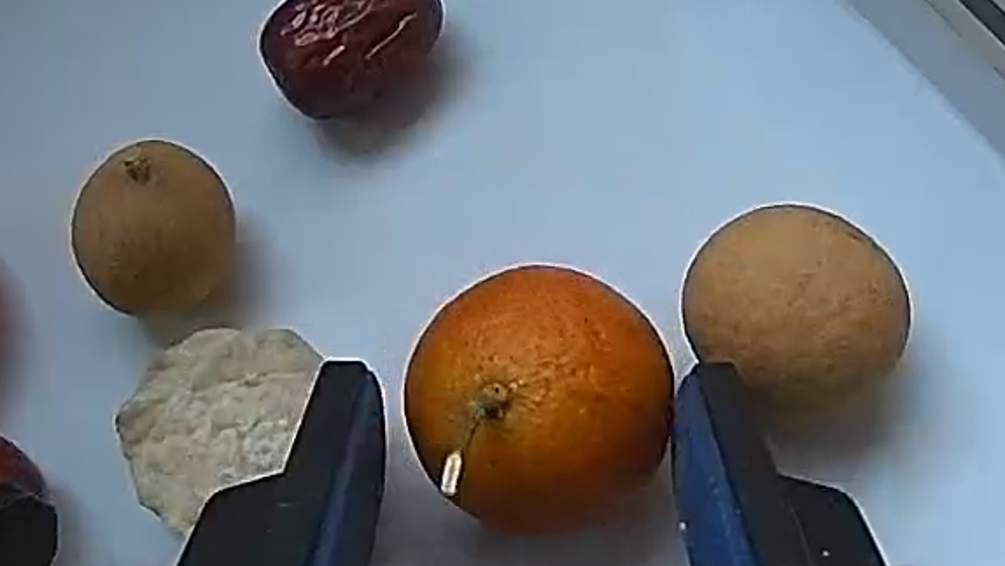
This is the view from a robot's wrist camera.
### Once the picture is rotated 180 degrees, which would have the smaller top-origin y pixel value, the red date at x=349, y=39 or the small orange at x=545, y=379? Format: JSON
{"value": "the small orange"}

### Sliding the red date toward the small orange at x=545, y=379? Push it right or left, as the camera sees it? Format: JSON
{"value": "right"}

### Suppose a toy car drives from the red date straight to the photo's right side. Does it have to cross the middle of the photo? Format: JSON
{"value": "yes"}

